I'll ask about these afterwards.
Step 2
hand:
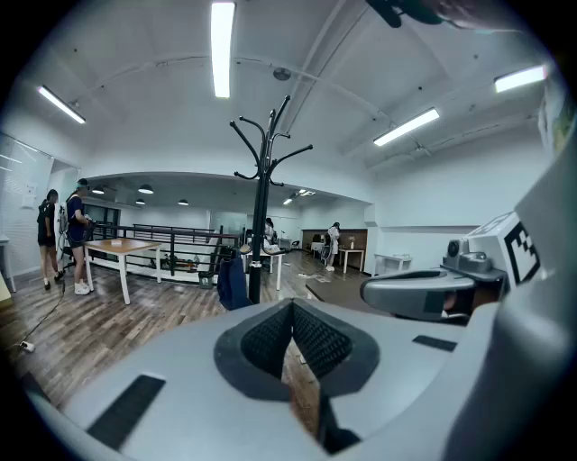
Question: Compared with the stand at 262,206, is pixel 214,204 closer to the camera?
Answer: No.

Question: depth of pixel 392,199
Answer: 2.9 meters.

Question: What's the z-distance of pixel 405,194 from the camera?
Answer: 2.6 meters.

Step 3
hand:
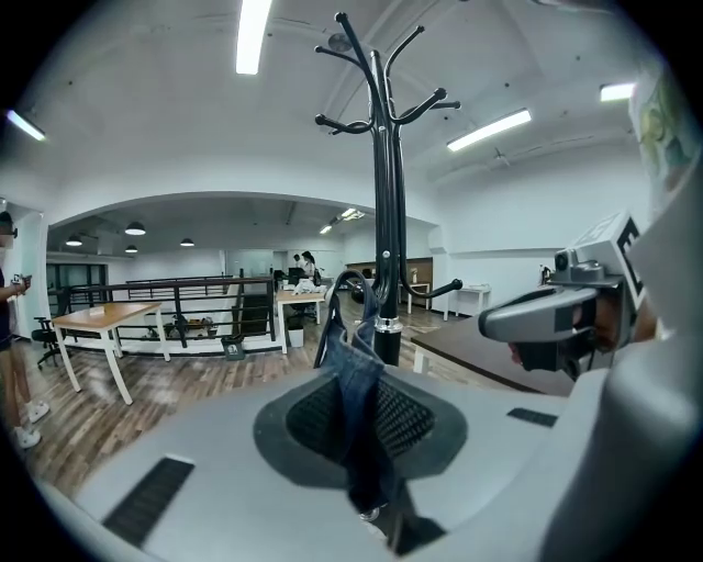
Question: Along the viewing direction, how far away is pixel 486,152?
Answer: 2.0 meters.

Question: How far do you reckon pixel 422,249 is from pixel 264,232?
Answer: 4.1 meters.

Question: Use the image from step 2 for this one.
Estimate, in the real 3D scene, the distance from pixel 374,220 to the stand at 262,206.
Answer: 3.7 meters.

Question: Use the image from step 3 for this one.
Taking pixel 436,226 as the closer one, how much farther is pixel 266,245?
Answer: 0.7 meters.

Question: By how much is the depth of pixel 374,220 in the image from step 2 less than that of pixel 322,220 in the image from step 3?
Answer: 1.2 meters.

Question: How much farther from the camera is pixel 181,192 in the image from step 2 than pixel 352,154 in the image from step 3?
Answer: 1.2 meters.

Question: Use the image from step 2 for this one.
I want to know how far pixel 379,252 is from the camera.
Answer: 3.3 meters.

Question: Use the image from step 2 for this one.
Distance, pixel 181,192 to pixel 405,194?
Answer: 6.2 meters.

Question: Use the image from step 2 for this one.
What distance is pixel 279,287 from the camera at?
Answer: 2.5 meters.

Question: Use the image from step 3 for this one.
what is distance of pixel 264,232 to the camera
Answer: 4.0 meters.

